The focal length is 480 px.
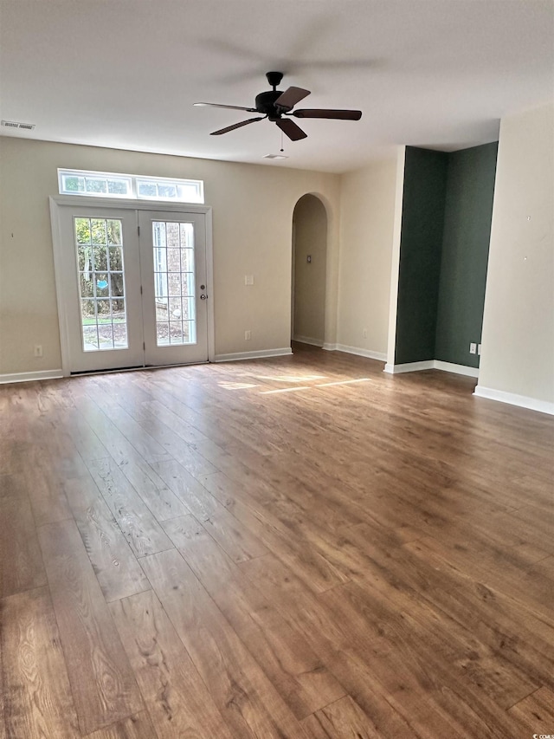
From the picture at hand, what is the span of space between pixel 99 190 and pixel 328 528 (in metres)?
5.06

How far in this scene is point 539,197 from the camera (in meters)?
4.33

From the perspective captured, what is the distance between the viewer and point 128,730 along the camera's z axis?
4.45 ft

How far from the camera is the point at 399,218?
582cm

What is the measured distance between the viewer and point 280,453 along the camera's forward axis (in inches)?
136

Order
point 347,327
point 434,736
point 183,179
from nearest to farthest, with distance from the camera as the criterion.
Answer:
point 434,736
point 183,179
point 347,327

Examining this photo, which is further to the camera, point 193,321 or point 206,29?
point 193,321

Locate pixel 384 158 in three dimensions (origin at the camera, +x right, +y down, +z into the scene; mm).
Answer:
(1424, -2779, 6328)

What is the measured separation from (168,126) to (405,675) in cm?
497

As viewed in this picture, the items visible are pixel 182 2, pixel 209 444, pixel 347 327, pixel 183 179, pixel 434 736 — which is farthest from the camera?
pixel 347 327

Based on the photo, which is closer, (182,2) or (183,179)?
(182,2)

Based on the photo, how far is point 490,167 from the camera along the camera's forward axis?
18.1 ft

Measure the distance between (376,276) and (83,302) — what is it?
3980 mm

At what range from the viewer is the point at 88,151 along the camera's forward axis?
5.58m

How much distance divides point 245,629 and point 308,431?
7.42 ft

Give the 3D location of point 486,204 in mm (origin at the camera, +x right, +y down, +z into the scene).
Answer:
(2458, -1936, 5609)

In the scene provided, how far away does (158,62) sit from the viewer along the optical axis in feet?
11.0

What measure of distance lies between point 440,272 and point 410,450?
11.5ft

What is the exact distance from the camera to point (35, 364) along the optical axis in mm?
5625

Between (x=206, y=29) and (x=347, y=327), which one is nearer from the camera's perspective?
(x=206, y=29)

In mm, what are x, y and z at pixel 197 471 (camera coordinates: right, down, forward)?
(-517, 666, 3125)

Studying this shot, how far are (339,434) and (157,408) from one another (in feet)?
5.75

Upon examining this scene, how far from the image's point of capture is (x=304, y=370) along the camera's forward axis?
20.7 feet
